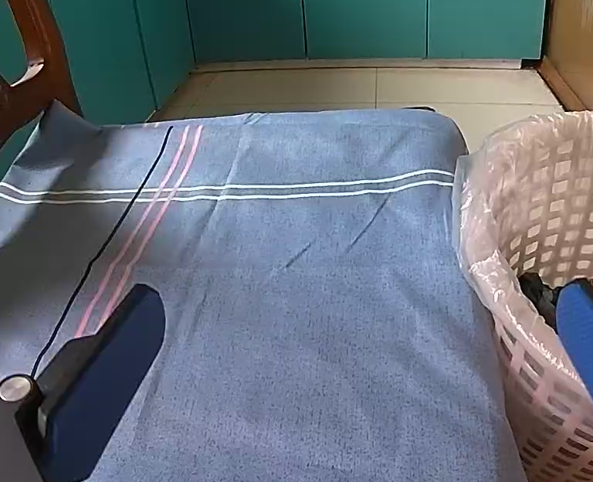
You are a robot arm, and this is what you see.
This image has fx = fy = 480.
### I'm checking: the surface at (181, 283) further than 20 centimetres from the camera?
Yes.

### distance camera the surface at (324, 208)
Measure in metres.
Roughly 0.345 metres.

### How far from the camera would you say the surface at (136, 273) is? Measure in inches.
Roughly 12.7 inches.

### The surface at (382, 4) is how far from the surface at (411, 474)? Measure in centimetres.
Roughly 150.6 centimetres.

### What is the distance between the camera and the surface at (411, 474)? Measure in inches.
Roughly 7.6 inches.

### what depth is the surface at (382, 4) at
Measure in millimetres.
Roughly 1398 millimetres.

